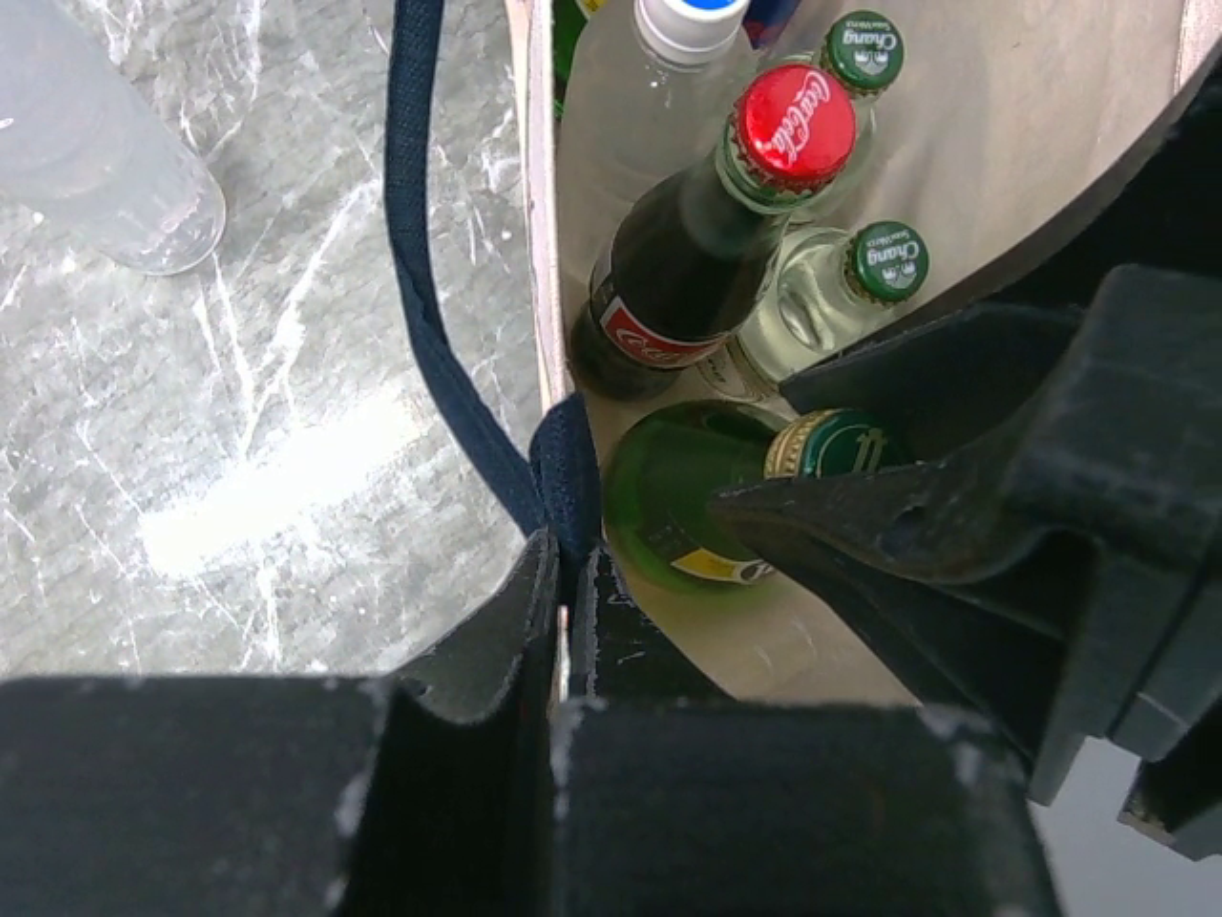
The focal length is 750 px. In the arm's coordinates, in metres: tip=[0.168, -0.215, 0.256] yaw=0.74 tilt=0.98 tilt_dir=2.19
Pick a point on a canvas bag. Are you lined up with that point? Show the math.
Canvas bag: pixel (1043, 170)
Spot straight below the gripper: (520, 536)
Error right in the picture: about 0.154 m
Error up in the picture: about 0.120 m
Picture right, in the arm's axes = (cos(yaw), sin(yaw)) = (cos(0.74), sin(0.74)) = (0.738, 0.674)
Picture up, in the arm's axes = (-sin(yaw), cos(yaw)) = (-0.674, 0.738)
Move = error right * picture right + error up * picture up = 0.154 * (0.738, 0.674) + 0.120 * (-0.674, 0.738) = (0.033, 0.192) m
Goal = tip + move = (0.168, -0.215) + (0.033, 0.192) = (0.201, -0.023) m
Distance to move = sqrt(0.033^2 + 0.192^2) = 0.195 m
Lined up (within 0.02 m)? 0.195 >= 0.02, so no
